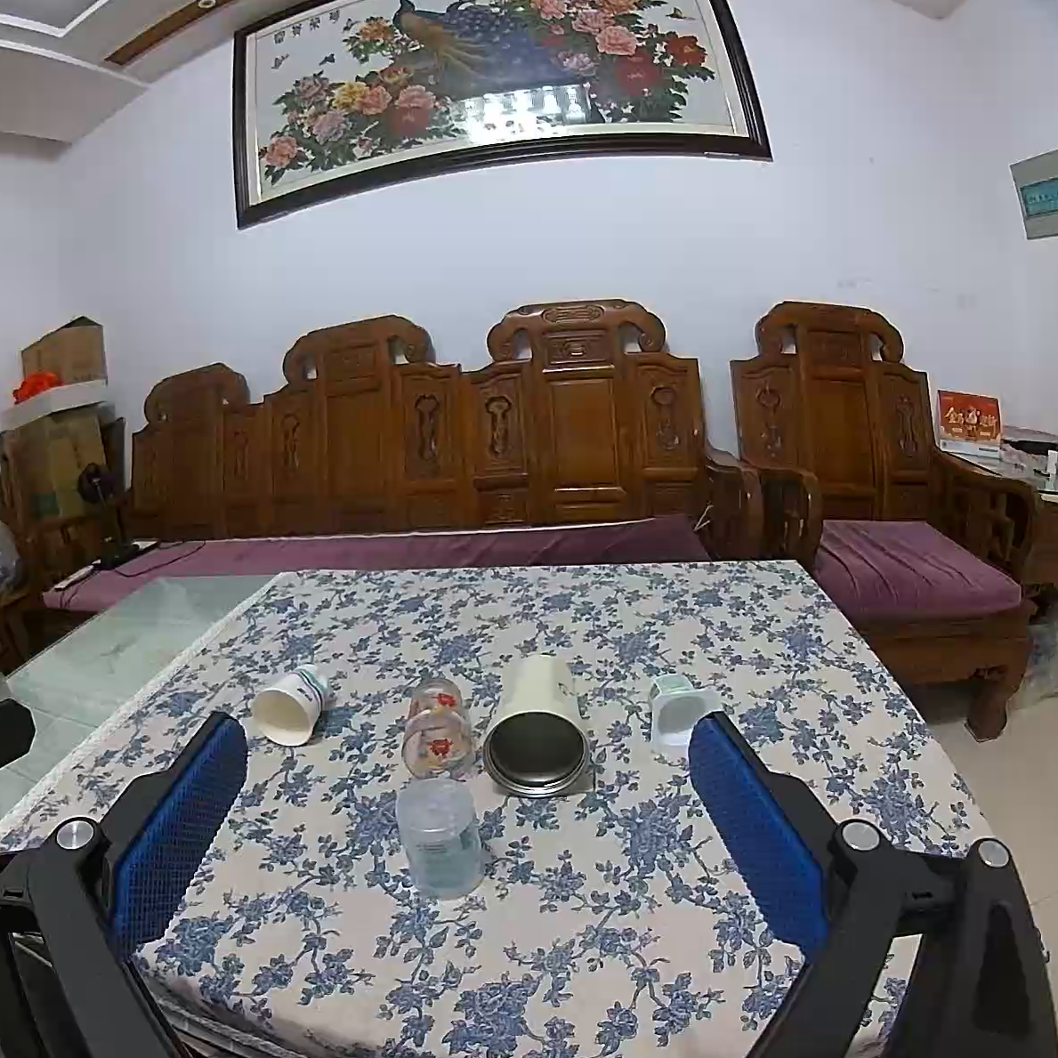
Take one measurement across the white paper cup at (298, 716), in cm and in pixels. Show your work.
Actual span ≈ 6.9 cm
Edge pixels: (276, 681), (312, 737)
Apparent span = √((312 - 276)² + (737 - 681)²) = 67 px
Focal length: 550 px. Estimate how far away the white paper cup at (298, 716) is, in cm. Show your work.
Distance = focal length × actual span / apparent span = 550 × 6.9 / 67 = 56.6 cm
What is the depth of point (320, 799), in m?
0.471
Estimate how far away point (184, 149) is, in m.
1.518
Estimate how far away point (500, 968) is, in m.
0.293
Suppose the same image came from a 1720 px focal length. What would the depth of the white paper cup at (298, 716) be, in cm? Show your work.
Distance = focal length × actual span / apparent span = 1720 × 6.9 / 67 = 177.1 cm
